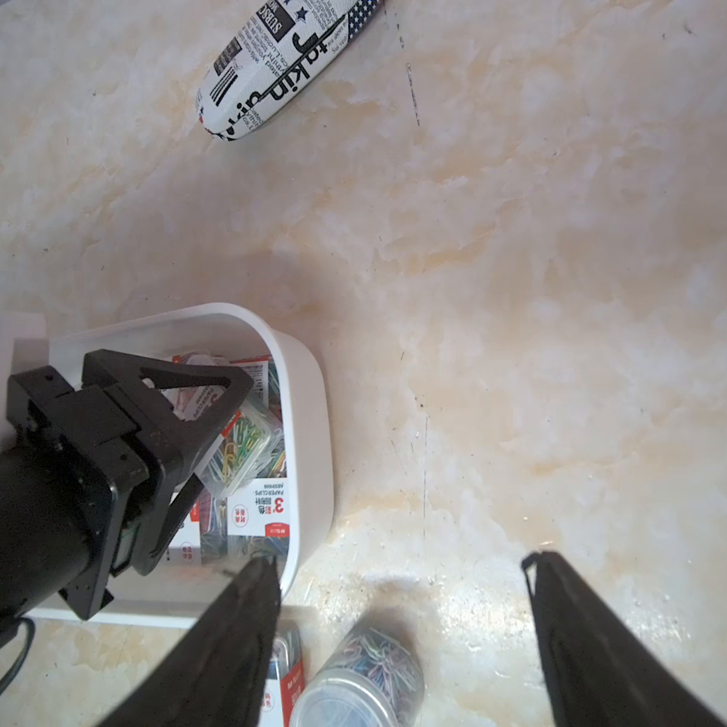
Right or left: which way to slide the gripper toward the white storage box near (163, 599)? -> left
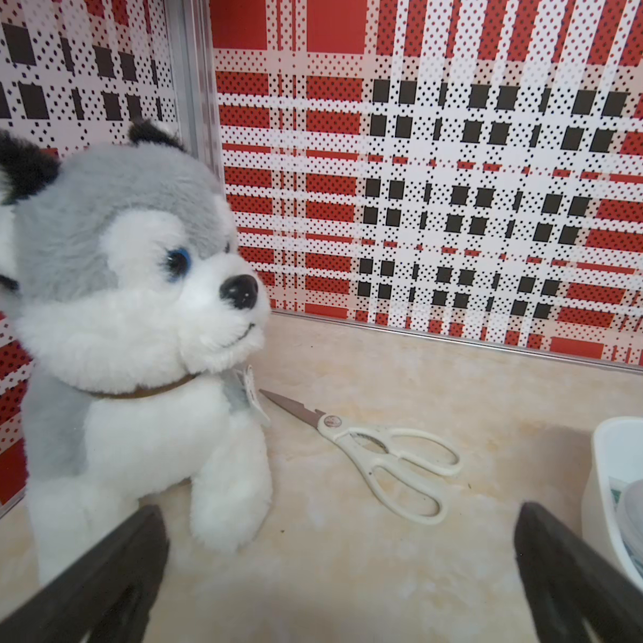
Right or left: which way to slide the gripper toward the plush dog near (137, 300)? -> left
